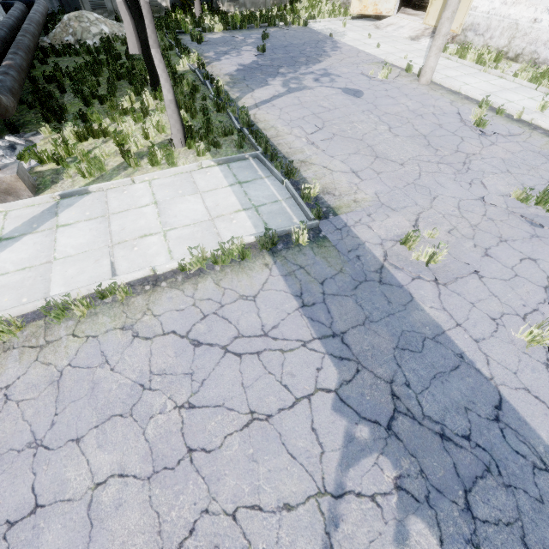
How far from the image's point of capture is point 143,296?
15.2 ft

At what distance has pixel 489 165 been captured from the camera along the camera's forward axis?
24.1 feet

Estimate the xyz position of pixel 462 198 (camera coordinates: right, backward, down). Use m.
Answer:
(4.41, -6.42, -1.78)

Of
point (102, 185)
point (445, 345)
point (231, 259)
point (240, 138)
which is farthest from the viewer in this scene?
point (240, 138)

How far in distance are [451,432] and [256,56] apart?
1654cm

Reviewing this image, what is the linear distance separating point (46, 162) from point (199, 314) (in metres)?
6.53

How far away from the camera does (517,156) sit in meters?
7.67

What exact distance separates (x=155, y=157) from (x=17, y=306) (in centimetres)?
467

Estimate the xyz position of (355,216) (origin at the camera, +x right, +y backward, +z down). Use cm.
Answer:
(176, -598, -126)

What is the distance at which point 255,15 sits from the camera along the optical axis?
59.4 ft

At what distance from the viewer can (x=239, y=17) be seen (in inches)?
727

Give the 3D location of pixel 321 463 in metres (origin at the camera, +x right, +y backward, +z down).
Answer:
(0.54, -3.20, 2.20)

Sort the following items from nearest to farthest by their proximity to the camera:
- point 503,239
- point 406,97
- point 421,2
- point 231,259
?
point 231,259 → point 503,239 → point 406,97 → point 421,2

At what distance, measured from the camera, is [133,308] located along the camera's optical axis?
447cm

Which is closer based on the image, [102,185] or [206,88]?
[102,185]

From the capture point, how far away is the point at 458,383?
378cm

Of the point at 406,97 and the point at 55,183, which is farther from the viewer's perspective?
the point at 406,97

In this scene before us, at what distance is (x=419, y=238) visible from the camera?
18.2 feet

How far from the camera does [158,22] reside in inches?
653

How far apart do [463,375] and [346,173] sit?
5.17 meters

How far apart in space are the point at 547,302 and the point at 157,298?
6571mm

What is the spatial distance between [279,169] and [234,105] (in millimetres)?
3796

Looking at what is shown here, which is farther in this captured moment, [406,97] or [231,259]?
[406,97]
